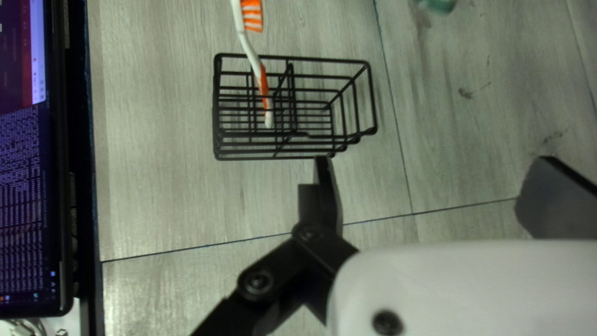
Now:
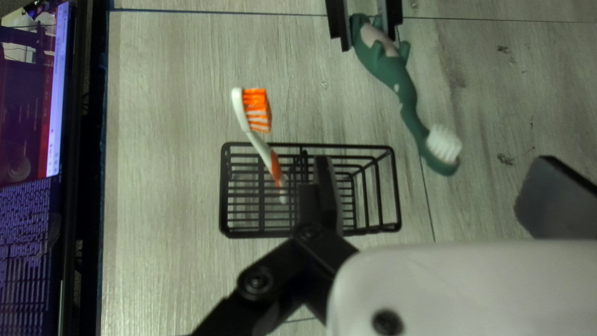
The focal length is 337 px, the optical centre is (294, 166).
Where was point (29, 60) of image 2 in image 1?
out of view
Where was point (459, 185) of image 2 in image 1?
[425, 115]
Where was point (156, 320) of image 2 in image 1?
[153, 237]
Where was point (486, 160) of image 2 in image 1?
[448, 94]
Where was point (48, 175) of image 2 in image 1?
[34, 102]
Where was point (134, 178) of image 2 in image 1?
[122, 107]
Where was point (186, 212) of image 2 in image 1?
[175, 139]
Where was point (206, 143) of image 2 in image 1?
[191, 74]
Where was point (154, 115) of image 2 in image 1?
[137, 47]
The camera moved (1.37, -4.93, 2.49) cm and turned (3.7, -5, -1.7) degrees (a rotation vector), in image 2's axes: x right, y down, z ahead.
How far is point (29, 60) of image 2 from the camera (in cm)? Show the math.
Match in image 1: out of view, so can't triangulate
Depth ≈ 32.0 cm
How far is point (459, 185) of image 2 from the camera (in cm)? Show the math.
Match in image 1: (425, 115)
Lens distortion: small
Corrected for the turn = (425, 115) rotated by (-3.7, 5, 1.7) degrees = (460, 140)
Shift in y = 140 − 185 = -45 px
Pixels from centre = 140 − 166 = -26 px
Depth = (focal length × move down − pixels from centre × move ahead) ÷ shift = (337 × (-4.93) − (-26) × 2.49) ÷ (-45) = (-1661.41 − (-64.74)) ÷ (-45) = -1596.67 ÷ (-45) = 35.5 cm
